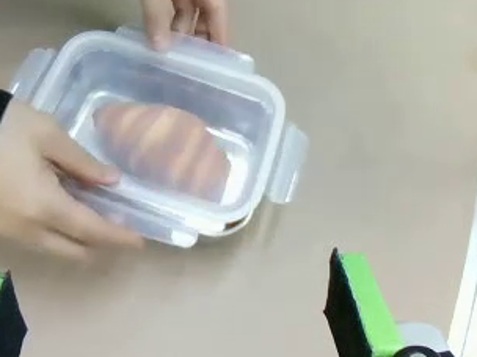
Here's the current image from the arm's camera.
Is the croissant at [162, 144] down or up from the container at [102, 69], going by the image?
Down.
For the croissant to end up horizontally centred in the image, which way sideways does it need to move?
Right.
which way should the container at [102, 69] move sideways to be horizontally centered in the image? one word please.
Right.
